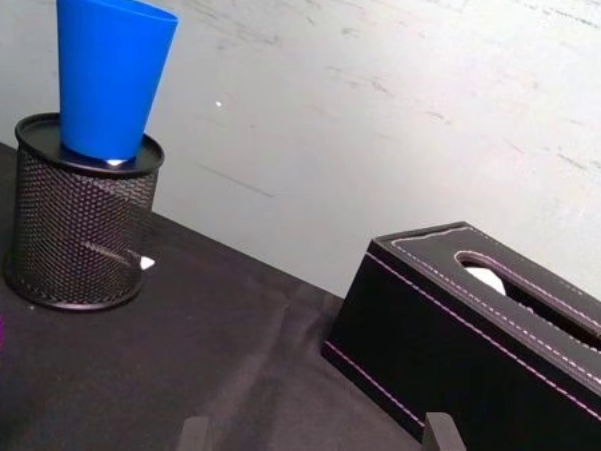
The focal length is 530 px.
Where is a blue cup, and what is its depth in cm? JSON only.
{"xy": [115, 36], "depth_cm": 25.8}
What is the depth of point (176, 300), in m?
0.368
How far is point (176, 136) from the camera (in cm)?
73.6
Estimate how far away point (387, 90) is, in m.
0.614
